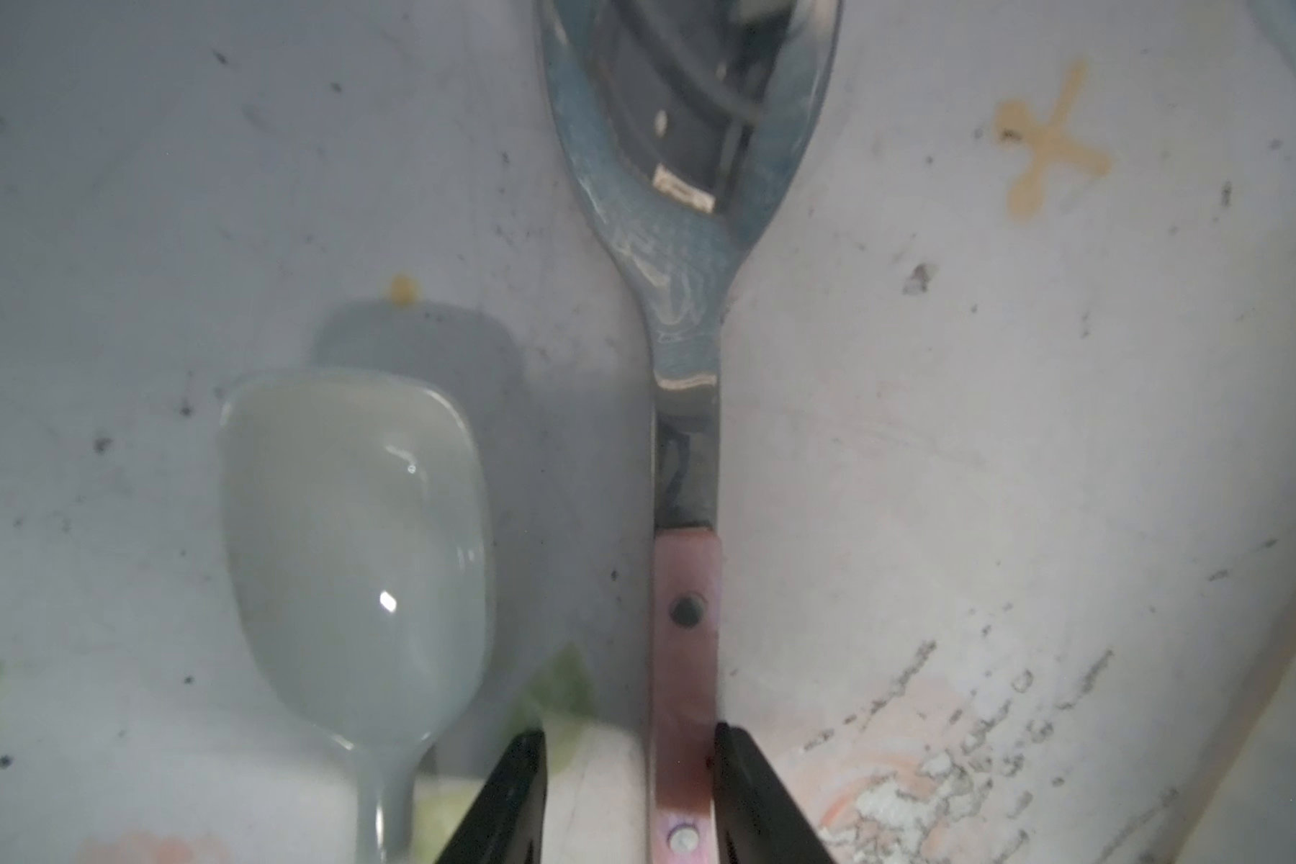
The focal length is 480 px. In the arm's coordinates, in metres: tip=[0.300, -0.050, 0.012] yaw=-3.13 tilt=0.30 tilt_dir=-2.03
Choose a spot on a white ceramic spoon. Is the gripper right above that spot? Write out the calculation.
White ceramic spoon: pixel (354, 493)
Going straight down, the gripper lands at: (631, 726)
Offset right in the image ≈ -0.040 m
Offset up in the image ≈ 0.049 m
Image right, in the arm's axes = (cos(yaw), sin(yaw)) = (cos(-3.13), sin(-3.13)) = (-1.000, -0.012)
Image up, in the arm's axes = (-sin(yaw), cos(yaw)) = (0.012, -1.000)
Move = offset right × image right + offset up × image up = -0.040 × (-1.000, -0.012) + 0.049 × (0.012, -1.000) = (0.041, -0.049) m
Goal = tip + move = (0.300, -0.050) + (0.041, -0.049) = (0.341, -0.099) m
Length of the move = √(0.041² + (-0.049)²) = 0.064 m
Lined up (within 0.02 m)? 0.064 ≥ 0.02, so no
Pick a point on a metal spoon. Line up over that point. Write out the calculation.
Metal spoon: pixel (676, 232)
Going straight down, the gripper lands at: (631, 726)
Offset right in the image ≈ 0.008 m
Offset up in the image ≈ 0.085 m
Image right, in the arm's axes = (cos(yaw), sin(yaw)) = (cos(-3.13), sin(-3.13)) = (-1.000, -0.012)
Image up, in the arm's axes = (-sin(yaw), cos(yaw)) = (0.012, -1.000)
Move = offset right × image right + offset up × image up = 0.008 × (-1.000, -0.012) + 0.085 × (0.012, -1.000) = (-0.007, -0.085) m
Goal = tip + move = (0.300, -0.050) + (-0.007, -0.085) = (0.293, -0.135) m
Length of the move = √((-0.007)² + (-0.085)²) = 0.085 m
Lined up before moving (within 0.02 m)? 0.085 ≥ 0.02, so no
